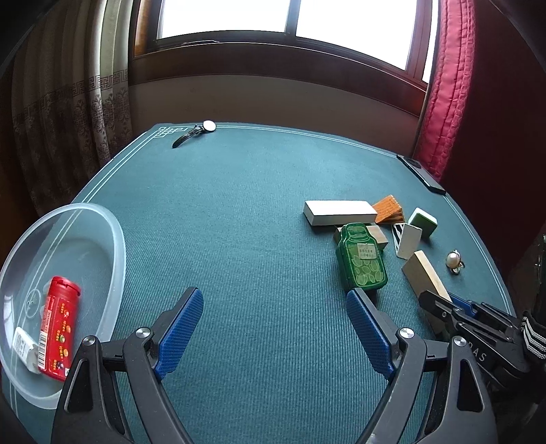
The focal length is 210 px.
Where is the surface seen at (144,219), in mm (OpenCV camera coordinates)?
(-151, -14, 214)

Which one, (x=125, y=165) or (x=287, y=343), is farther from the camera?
(x=125, y=165)

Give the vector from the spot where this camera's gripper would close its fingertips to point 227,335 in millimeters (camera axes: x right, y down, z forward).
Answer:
(-34, 44, 12)

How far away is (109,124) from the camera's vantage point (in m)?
0.504

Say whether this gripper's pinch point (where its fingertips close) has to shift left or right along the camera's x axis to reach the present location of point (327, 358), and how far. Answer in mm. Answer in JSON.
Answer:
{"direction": "right", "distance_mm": 42}

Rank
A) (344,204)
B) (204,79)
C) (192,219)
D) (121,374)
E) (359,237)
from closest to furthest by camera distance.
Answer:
(121,374) < (359,237) < (192,219) < (344,204) < (204,79)

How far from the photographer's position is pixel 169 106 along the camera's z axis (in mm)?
574

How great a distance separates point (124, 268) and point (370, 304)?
16.7cm

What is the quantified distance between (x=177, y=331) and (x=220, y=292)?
9.1 cm

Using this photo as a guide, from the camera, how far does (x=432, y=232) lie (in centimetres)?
24.3

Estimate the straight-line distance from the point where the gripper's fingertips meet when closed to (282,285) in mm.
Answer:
52

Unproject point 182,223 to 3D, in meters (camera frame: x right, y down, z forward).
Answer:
(-0.100, -0.009, 0.216)

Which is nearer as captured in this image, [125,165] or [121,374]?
[121,374]

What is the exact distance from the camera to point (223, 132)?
1.375 ft

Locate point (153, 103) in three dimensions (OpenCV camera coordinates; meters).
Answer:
(-0.430, -0.455, 0.560)

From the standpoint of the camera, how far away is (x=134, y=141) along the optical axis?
37.5 centimetres

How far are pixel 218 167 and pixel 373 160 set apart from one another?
13.49 inches

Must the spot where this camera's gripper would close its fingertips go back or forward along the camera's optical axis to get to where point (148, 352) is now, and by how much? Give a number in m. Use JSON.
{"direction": "back", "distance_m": 0.071}

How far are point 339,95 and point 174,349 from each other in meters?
0.732

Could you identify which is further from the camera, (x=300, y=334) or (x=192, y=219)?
(x=192, y=219)

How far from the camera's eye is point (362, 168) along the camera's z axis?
1.232 feet

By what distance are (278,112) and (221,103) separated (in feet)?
0.629

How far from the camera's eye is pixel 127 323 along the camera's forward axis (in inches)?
5.12

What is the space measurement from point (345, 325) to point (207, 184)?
0.236 metres

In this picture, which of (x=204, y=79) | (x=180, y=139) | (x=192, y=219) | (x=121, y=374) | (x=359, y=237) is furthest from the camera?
(x=204, y=79)

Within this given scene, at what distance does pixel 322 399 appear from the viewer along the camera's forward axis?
113 millimetres

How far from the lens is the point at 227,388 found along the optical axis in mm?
113
